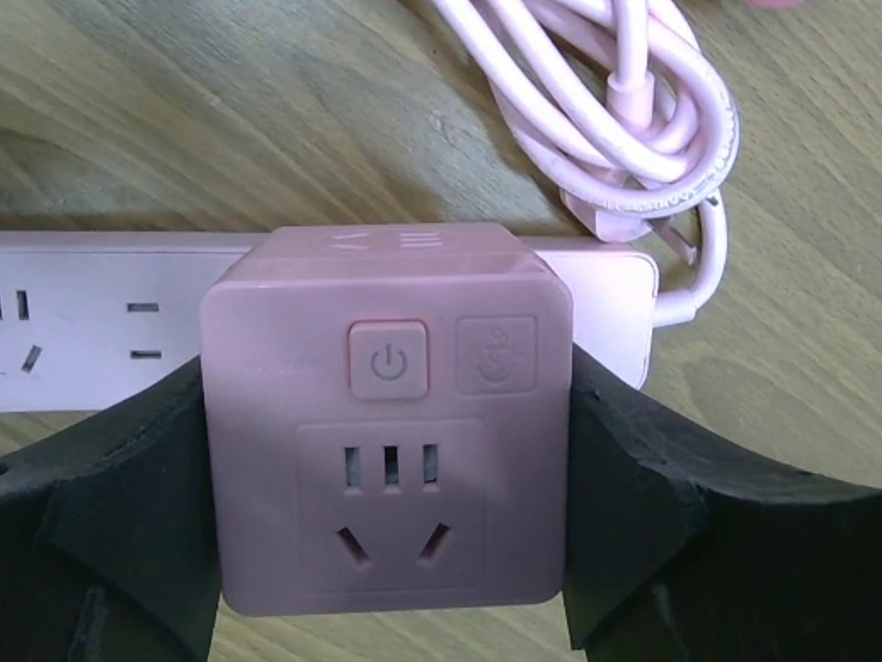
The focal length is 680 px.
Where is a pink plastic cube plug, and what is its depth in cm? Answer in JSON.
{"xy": [385, 358], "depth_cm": 10.5}
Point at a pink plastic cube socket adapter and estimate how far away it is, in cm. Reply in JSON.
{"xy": [385, 528], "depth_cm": 11.0}
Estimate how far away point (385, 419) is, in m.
0.107
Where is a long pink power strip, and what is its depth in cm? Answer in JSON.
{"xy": [26, 324], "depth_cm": 16.8}
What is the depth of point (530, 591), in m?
0.113
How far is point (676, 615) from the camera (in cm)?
6.7
